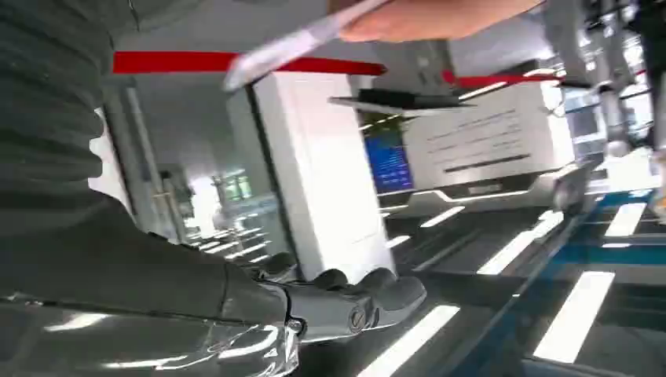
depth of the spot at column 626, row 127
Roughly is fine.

Approx. 1.6 meters.

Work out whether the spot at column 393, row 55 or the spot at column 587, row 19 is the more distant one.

The spot at column 587, row 19.

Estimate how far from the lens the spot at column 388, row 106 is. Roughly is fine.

Approx. 1.0 meters.

